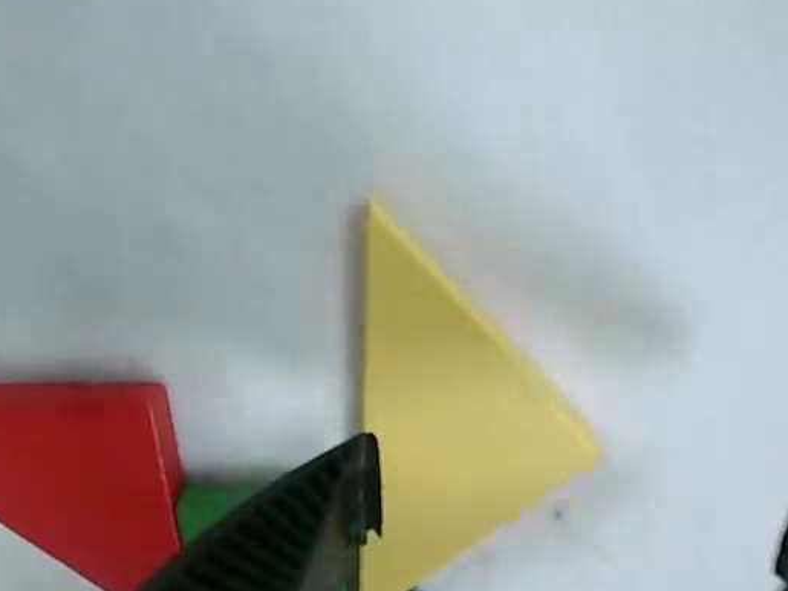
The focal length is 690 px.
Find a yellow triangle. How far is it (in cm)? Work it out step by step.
Location: (452, 397)
Endpoints: (358, 409), (576, 412)
Span in pixels = √((576 - 358)² + (412 - 409)²) = 218 px
Actual span ≈ 4.8 cm
Depth = focal length · actual span / span in pixels = 690 · 4.8 / 218 = 15.2 cm
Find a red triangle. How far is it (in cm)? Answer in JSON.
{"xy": [54, 458], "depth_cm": 15.3}
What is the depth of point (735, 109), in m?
0.125
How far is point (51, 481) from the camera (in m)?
0.156
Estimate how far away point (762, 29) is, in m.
0.120
